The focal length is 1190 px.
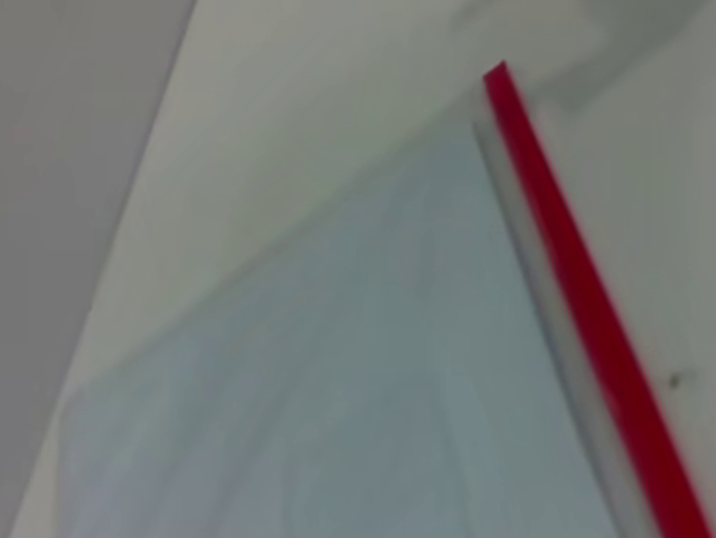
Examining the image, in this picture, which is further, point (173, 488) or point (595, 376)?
point (173, 488)

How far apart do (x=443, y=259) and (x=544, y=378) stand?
0.08 m

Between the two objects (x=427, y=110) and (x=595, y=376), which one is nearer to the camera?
(x=595, y=376)

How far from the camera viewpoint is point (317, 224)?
18.89 inches

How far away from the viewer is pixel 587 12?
422 mm

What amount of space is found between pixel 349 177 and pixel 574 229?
0.14 m

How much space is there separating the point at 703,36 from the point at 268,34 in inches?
11.83

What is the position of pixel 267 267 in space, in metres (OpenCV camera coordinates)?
(-0.038, -0.001, 0.491)

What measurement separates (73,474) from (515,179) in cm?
24.5

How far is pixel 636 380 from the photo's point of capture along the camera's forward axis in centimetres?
31.6

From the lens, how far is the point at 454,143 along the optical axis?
17.39 inches

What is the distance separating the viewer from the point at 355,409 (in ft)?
1.29

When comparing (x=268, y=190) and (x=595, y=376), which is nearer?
(x=595, y=376)

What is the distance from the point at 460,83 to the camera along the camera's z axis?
46.2 cm

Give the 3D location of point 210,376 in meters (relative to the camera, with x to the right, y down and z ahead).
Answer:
(-0.059, 0.043, 0.472)

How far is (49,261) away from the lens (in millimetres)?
595

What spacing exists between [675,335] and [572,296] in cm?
4.2

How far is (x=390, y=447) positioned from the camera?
0.37 meters

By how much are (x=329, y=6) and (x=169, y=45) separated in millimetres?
151

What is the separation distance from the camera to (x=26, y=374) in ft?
1.86

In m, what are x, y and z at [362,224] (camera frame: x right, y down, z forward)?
(0.002, -0.017, 0.456)
